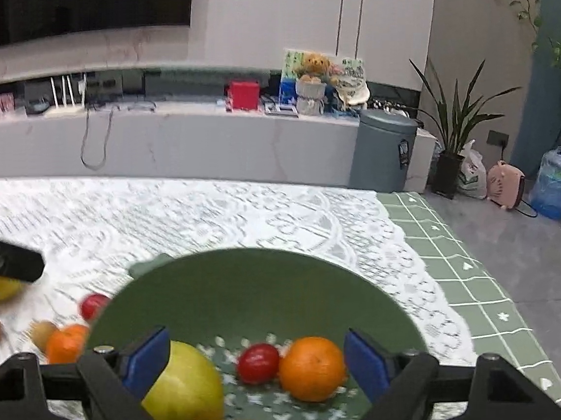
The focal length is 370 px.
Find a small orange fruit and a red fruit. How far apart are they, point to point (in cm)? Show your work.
Small orange fruit: at (311, 372), depth ≈ 23.3 cm
Red fruit: at (257, 365), depth ≈ 25.0 cm
Gap in the image plane ≈ 3.6 cm
Depth gap = 25.0 - 23.3 = 1.7 cm
Distance = sqrt(gap in the image plane^2 + depth gap^2) = sqrt(3.6^2 + 1.7^2) = 4.0 cm
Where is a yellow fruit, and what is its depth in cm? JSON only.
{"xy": [185, 394], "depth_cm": 18.8}
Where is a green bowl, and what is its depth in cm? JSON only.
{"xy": [221, 301], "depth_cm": 27.8}
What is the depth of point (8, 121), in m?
1.41
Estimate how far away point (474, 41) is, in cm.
151.1
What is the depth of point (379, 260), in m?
0.42
